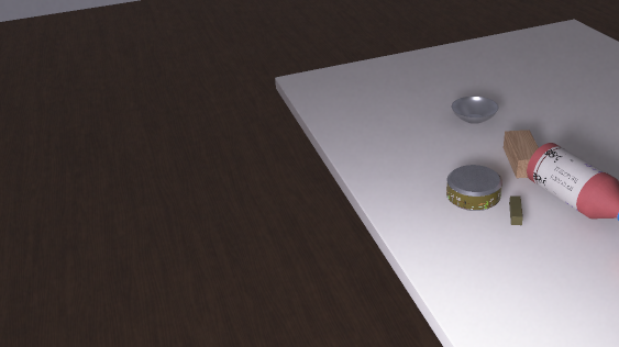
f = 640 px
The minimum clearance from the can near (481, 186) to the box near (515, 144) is 4.7 cm.
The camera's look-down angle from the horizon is 33 deg.
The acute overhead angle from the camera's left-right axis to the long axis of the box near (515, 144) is 88 deg.
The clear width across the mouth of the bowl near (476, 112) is 8.5 cm.
